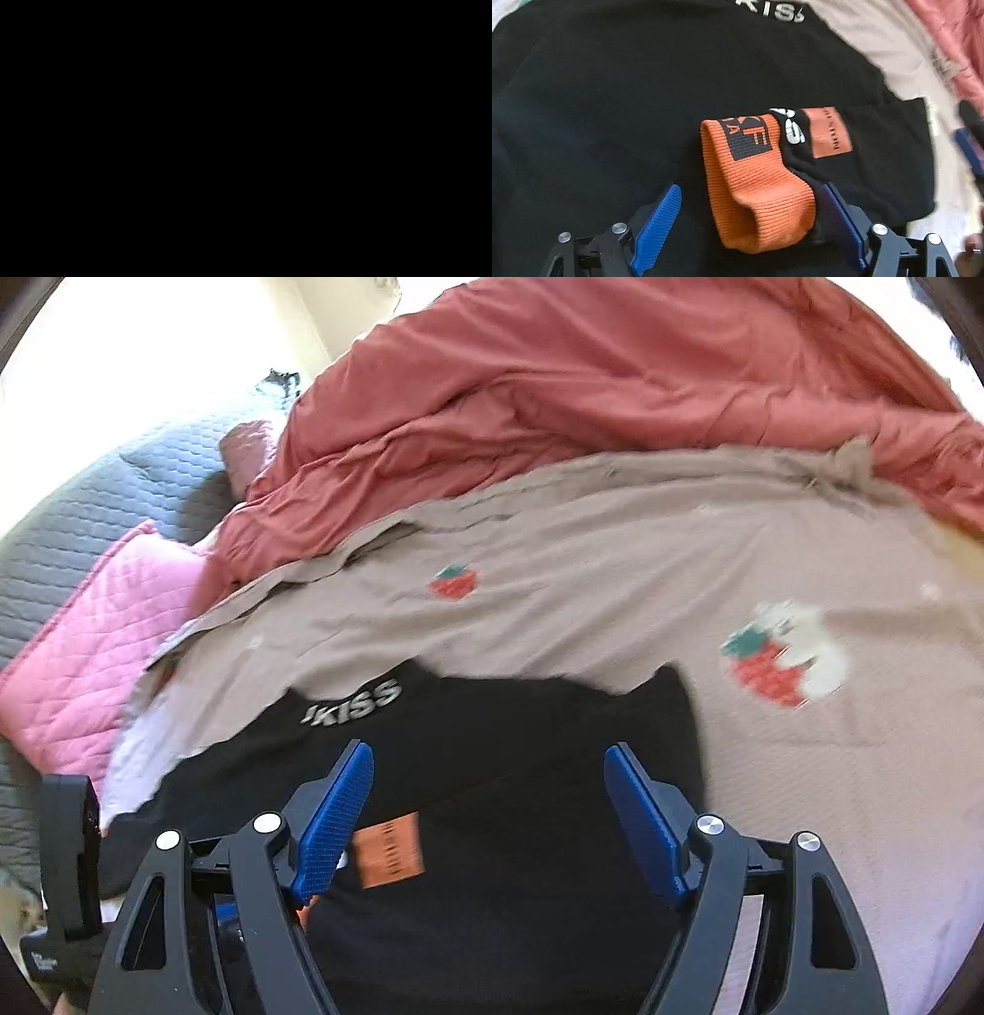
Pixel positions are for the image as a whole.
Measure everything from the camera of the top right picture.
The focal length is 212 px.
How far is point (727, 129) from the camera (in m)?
0.119
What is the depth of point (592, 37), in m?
0.109
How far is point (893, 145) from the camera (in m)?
0.191
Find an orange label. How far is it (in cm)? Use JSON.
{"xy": [830, 133], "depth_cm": 16.3}
